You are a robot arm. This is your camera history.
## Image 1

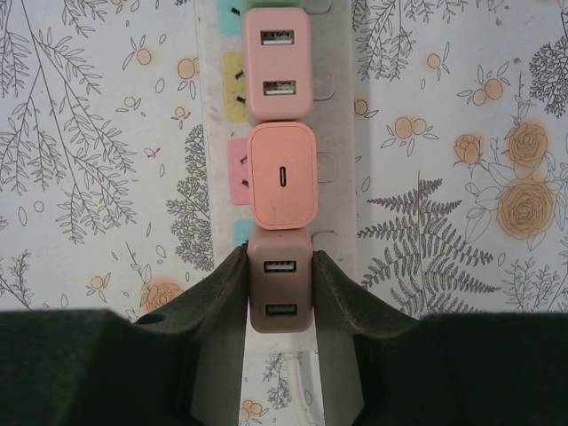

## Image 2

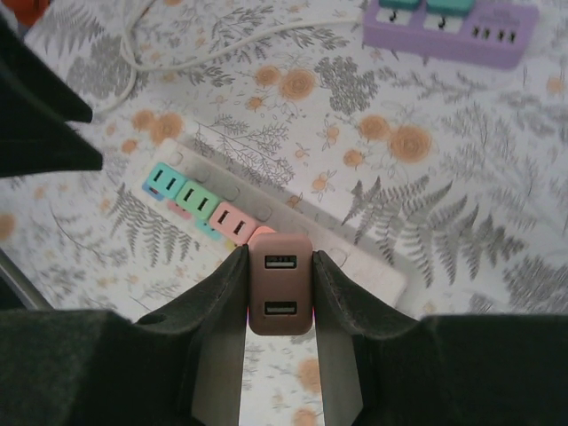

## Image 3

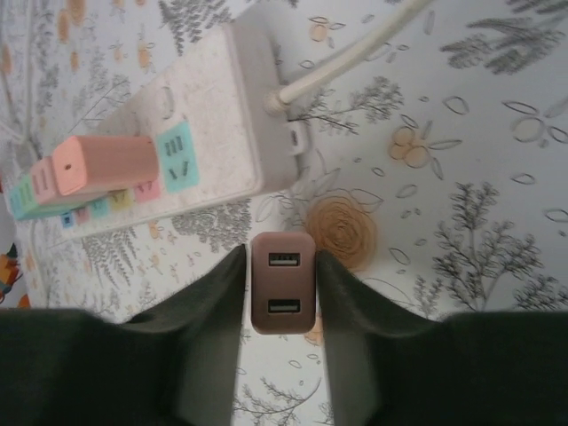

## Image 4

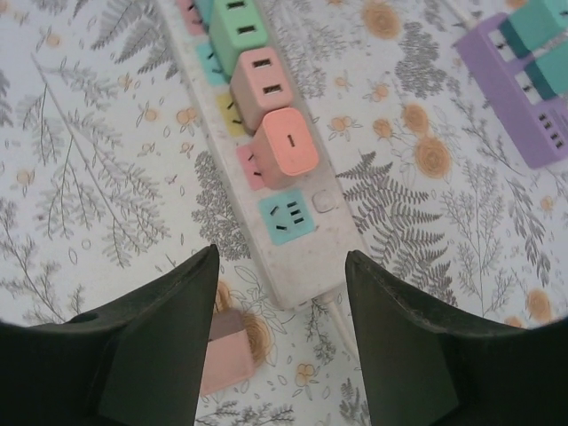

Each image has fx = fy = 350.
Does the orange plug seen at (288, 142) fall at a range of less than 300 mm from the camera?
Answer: Yes
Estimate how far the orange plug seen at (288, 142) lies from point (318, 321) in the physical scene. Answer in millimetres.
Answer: 144 mm
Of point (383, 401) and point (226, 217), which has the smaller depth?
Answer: Point (383, 401)
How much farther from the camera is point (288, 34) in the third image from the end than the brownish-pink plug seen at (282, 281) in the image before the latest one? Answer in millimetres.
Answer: 295 mm
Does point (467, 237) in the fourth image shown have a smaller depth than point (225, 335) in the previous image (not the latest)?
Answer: No
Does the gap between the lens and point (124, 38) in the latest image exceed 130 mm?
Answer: Yes
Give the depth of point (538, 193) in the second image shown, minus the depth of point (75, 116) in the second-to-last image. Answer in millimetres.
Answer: -49 mm
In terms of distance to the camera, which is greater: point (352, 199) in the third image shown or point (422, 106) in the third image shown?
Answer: Point (352, 199) in the third image shown
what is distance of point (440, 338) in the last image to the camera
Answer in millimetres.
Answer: 59 mm
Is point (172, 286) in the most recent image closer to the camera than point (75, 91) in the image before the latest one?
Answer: Yes
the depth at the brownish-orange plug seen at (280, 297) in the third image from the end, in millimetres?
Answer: 133 mm
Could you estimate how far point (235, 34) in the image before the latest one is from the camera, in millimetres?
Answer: 153 mm
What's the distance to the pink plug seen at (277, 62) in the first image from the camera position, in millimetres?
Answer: 129 mm
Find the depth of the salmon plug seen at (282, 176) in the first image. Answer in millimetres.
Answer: 135 mm
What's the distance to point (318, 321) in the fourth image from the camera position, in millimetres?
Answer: 274 mm
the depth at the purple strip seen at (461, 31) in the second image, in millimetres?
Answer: 333 mm
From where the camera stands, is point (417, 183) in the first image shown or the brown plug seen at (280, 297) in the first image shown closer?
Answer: The brown plug seen at (280, 297) in the first image shown
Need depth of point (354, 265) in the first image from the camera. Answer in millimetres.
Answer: 191 mm
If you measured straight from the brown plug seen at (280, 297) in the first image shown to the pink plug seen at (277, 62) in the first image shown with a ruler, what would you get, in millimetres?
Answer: 89 mm
